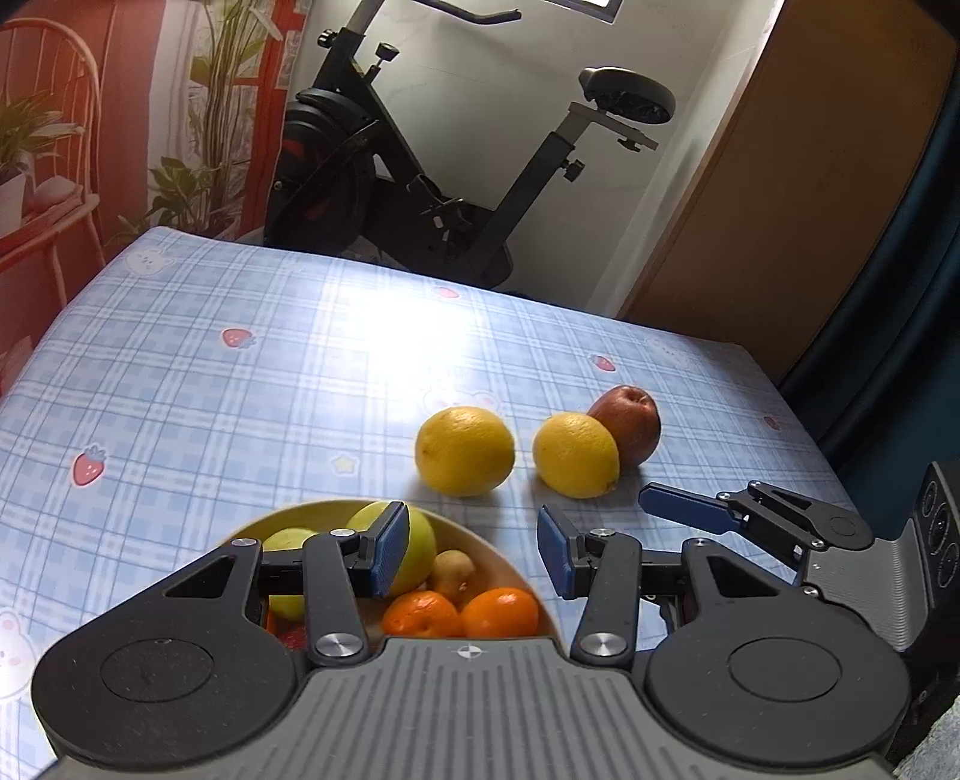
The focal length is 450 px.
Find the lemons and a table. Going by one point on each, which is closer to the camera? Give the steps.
Lemons: pixel (465, 450), depth ~ 23.0 cm
Table: pixel (239, 390), depth ~ 25.7 cm
Depths: 23.0 < 25.7
Closer to the camera: lemons
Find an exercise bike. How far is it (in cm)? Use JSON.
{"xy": [419, 179], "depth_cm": 70.9}
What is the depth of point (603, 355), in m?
0.43
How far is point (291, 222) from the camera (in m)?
0.99
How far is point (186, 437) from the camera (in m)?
0.22
